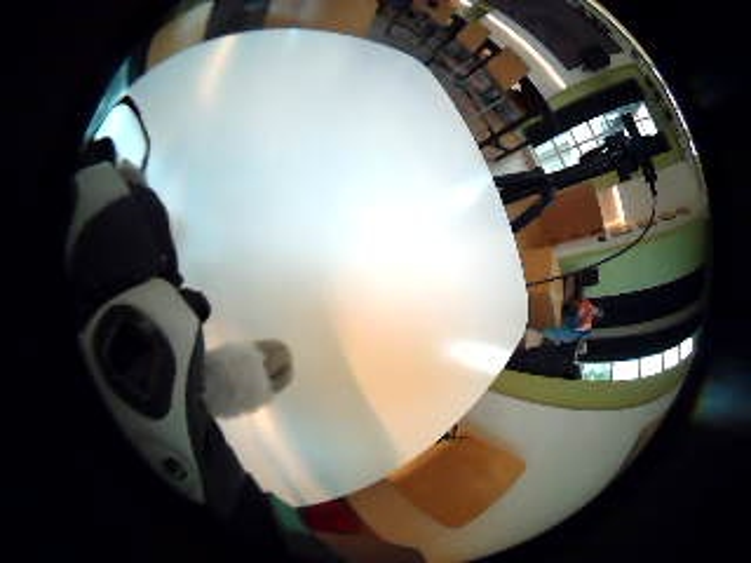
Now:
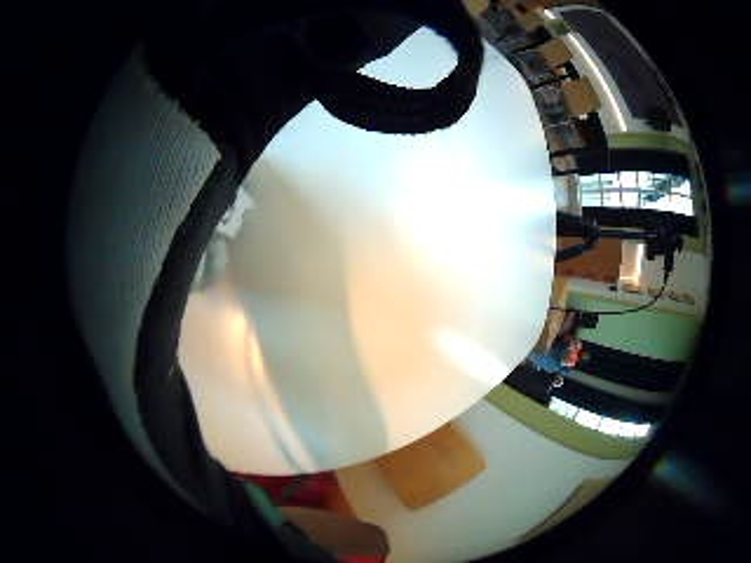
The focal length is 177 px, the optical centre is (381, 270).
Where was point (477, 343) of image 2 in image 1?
[397, 357]
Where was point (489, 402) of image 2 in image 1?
[511, 397]
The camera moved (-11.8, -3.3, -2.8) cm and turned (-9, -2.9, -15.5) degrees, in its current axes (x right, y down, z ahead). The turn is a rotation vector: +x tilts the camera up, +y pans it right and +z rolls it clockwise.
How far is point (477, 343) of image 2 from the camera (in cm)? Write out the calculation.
In image 1: (397, 357)
Lens distortion: too large to triangulate
Depth ≈ 20.0 cm
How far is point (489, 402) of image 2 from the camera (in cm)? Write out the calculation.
In image 1: (511, 397)
Lens distortion: too large to triangulate
Depth ≈ 86.8 cm
